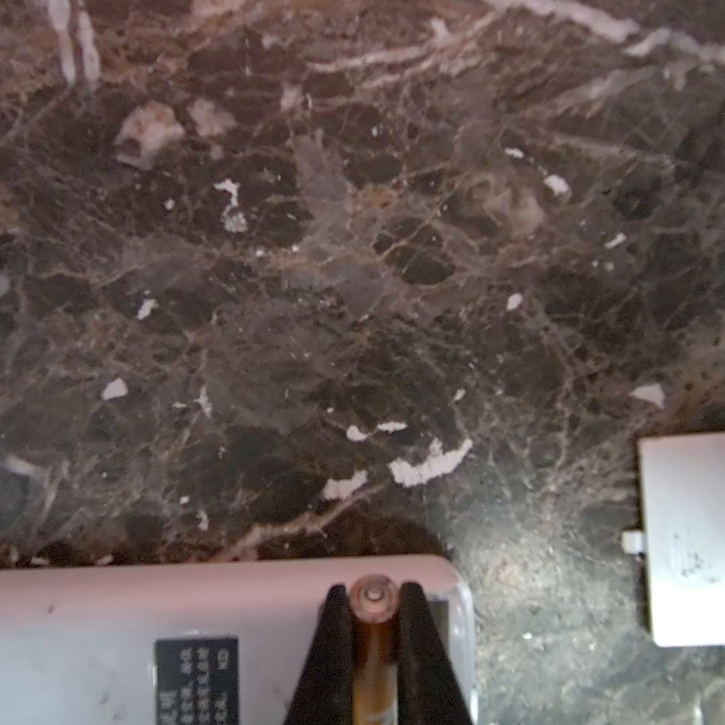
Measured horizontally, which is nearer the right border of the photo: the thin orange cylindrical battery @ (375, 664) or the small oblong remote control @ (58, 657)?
The thin orange cylindrical battery.
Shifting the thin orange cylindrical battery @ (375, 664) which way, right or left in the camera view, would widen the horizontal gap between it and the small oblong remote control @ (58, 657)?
Right.
